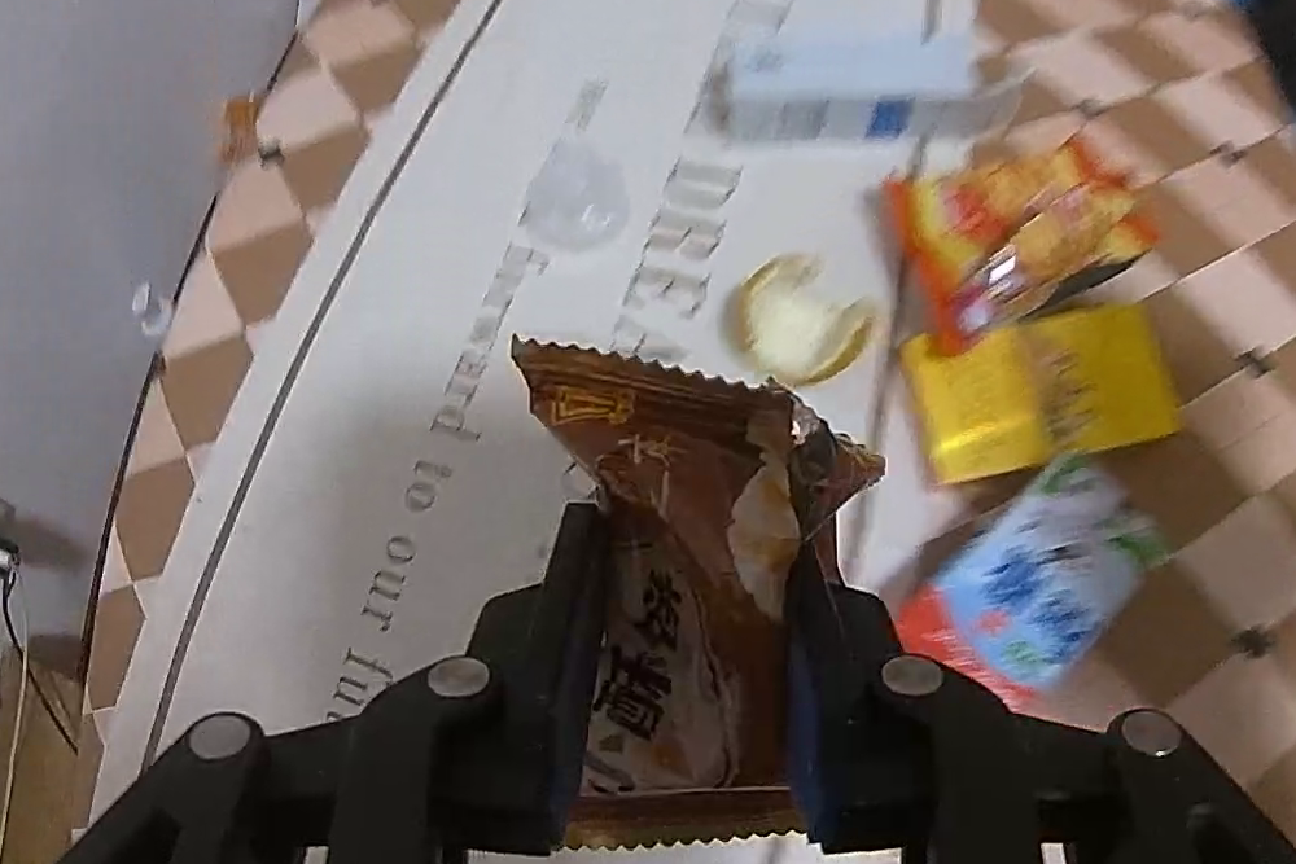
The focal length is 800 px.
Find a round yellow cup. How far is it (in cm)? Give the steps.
Location: (802, 318)
Edge pixels: (741, 282), (853, 363)
Size in pixels = √((853 − 741)² + (363 − 282)²) = 138 px
True size ≈ 5.4 cm
Depth = focal length × true size ÷ size in pixels = 800 × 5.4 ÷ 138 = 31.3 cm
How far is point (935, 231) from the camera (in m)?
0.289
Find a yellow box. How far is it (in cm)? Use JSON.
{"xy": [1042, 393], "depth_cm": 26.7}
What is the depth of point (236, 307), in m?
0.318
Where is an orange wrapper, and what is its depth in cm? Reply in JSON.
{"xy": [1016, 231], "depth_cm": 28.0}
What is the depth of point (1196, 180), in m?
0.326
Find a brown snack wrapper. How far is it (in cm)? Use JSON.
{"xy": [686, 477], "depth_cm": 11.0}
